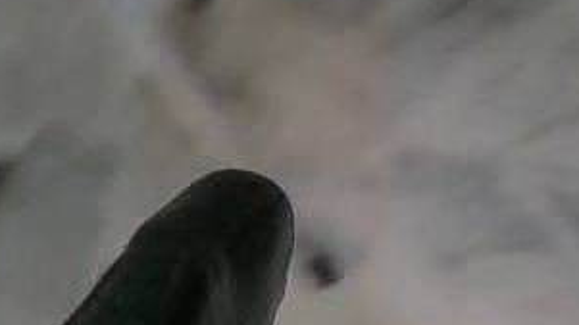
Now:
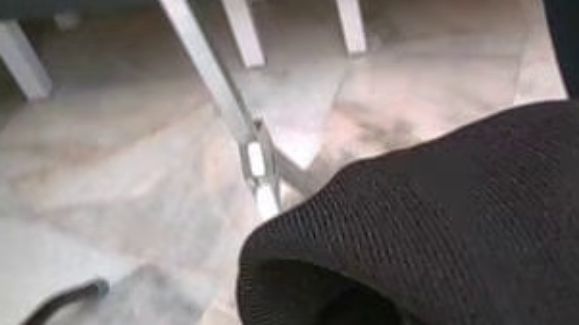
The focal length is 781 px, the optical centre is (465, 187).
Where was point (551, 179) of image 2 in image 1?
on the gripper
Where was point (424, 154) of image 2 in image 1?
on the gripper
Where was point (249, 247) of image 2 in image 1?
on the gripper
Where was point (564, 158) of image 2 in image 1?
on the gripper
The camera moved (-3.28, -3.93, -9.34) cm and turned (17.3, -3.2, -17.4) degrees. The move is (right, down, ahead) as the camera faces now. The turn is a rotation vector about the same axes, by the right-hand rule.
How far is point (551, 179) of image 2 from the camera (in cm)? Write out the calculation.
Same point in image 1: it moves with the camera, so can't triangulate
Estimated depth: about 7.2 cm
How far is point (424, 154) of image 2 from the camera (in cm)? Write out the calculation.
Same point in image 1: it moves with the camera, so can't triangulate
Estimated depth: about 7.9 cm
